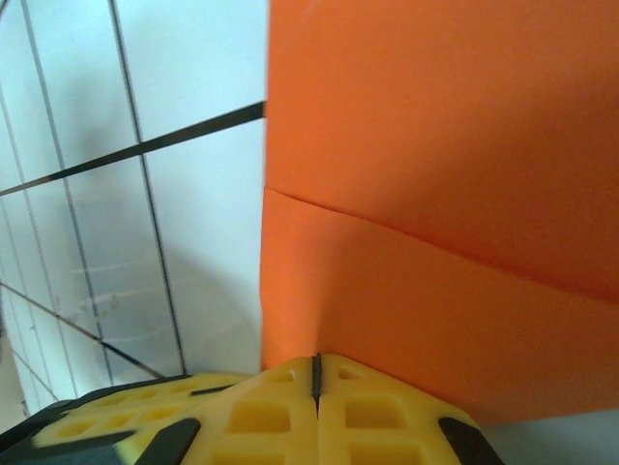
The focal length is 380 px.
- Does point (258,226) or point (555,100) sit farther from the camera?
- point (258,226)
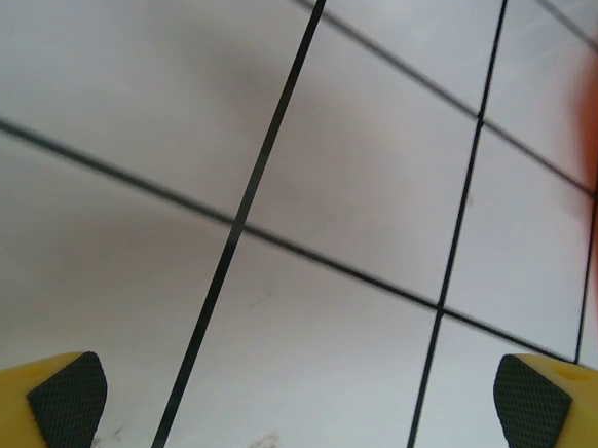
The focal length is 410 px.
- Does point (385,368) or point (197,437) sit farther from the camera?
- point (385,368)
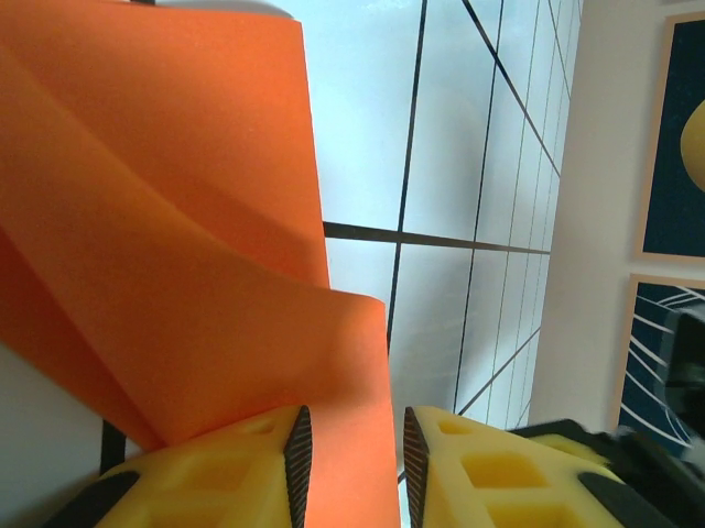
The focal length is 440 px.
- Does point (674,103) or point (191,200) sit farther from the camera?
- point (674,103)
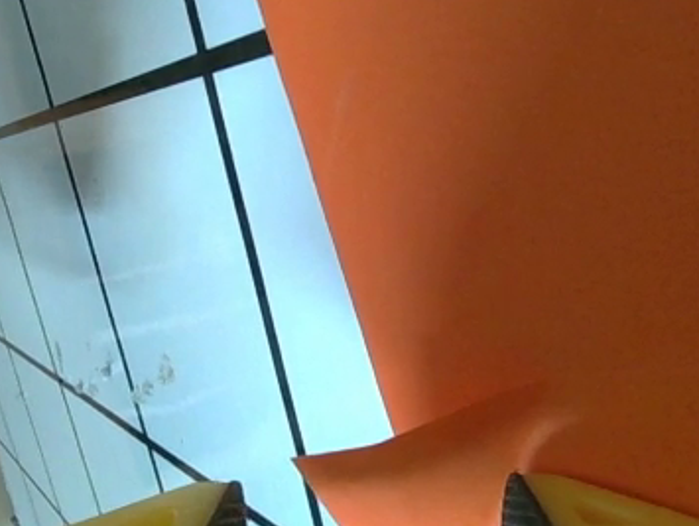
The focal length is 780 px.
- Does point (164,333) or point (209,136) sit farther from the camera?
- point (164,333)
